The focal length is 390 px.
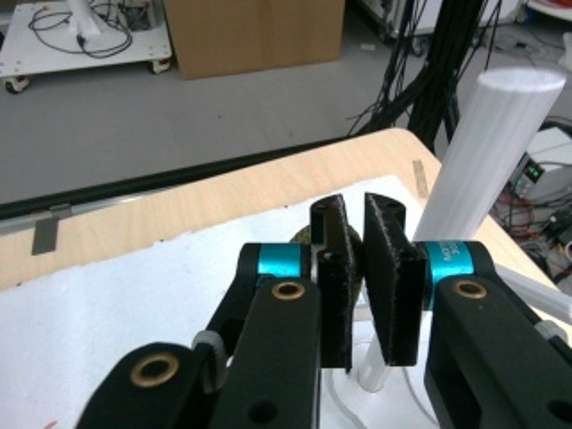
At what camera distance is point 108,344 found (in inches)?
12.60

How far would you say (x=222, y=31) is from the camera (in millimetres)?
1625

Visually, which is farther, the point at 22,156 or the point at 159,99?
the point at 159,99

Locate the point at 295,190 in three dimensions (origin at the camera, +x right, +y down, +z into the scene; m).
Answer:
(0.012, -0.027, 0.444)

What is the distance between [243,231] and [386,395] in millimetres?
198

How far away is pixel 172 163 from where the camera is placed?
1402 mm

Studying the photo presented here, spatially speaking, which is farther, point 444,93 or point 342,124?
point 342,124

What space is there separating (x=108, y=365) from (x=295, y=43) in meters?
1.689

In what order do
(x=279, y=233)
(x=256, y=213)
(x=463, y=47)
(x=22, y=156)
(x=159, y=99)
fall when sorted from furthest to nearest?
1. (x=159, y=99)
2. (x=22, y=156)
3. (x=463, y=47)
4. (x=256, y=213)
5. (x=279, y=233)

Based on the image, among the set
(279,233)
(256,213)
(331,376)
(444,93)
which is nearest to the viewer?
(331,376)

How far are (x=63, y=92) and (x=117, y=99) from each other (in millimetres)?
237

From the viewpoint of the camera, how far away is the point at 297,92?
167.8cm

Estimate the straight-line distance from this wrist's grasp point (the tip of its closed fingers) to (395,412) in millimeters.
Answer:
216

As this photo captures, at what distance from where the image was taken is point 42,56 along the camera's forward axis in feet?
5.518

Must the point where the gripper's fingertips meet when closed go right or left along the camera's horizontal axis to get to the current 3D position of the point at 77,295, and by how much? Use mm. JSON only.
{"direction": "left", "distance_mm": 196}

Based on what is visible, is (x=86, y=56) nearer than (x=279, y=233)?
No

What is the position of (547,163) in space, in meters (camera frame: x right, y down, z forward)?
(0.832, -0.162, 1.168)

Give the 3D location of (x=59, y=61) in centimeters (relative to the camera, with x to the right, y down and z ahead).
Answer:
(-92.4, -62.8, 165.7)

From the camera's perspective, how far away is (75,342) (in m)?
0.322

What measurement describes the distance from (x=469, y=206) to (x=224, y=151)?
1.370m

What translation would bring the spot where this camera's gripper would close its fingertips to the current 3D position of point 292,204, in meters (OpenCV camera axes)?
(-0.009, -0.017, 0.316)

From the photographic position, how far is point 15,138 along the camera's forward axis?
148.5 cm

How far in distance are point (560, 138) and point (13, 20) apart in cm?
236.0

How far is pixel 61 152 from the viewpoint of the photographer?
1.439m

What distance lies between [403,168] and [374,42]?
1736mm

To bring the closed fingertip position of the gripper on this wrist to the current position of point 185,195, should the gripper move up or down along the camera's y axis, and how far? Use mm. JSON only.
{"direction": "up", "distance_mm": 27}

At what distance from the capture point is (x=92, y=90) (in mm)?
1679
